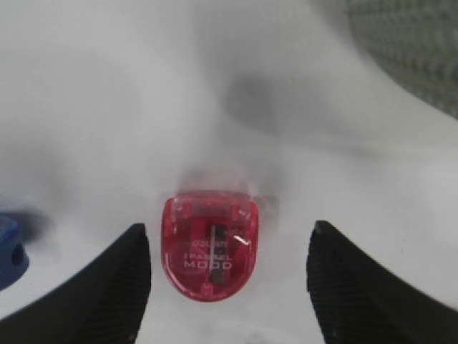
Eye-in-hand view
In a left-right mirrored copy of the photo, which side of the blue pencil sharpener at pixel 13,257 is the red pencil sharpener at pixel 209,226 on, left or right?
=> Left
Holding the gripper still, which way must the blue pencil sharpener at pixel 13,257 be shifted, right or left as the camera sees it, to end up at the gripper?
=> Right
